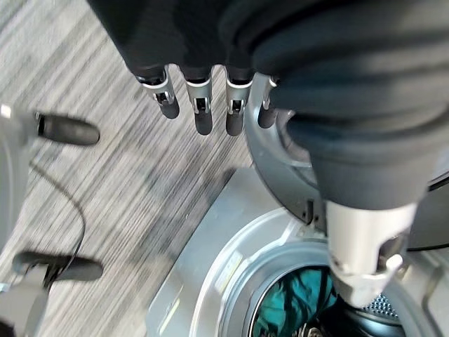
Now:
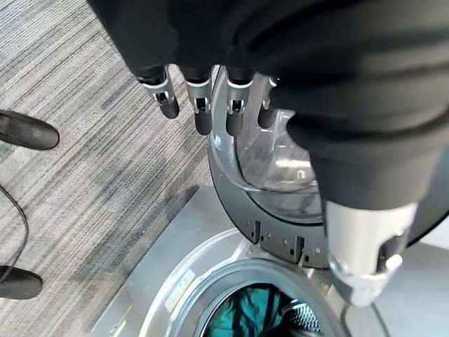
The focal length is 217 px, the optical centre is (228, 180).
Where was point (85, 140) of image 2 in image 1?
[123, 132]
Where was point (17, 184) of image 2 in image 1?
[69, 180]
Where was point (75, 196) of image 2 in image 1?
[121, 187]
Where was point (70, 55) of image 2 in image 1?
[98, 48]
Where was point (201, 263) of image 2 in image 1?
[248, 245]
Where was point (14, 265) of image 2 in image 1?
[76, 253]
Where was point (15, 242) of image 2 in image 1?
[74, 234]
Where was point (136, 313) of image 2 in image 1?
[189, 293]
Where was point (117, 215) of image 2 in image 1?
[161, 202]
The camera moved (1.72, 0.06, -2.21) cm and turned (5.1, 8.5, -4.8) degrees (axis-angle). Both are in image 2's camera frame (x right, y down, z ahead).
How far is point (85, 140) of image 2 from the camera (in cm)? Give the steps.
Same point in image 1: (123, 132)
Lens distortion: small
Without the rotation = (123, 132) rotated by (-5.1, -8.5, 4.8) degrees = (86, 138)
Shift in y = 138 - 140 = -2 px, too small to triangulate
Estimated depth: about 52.0 cm
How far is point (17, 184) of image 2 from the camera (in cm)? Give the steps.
Same point in image 1: (69, 180)
Lens distortion: small
Without the rotation = (69, 180) rotated by (-5.1, -8.5, 4.8) degrees = (13, 184)
Shift in x = 13 - 17 = -4 px, too small to triangulate
Estimated depth: about 46.1 cm
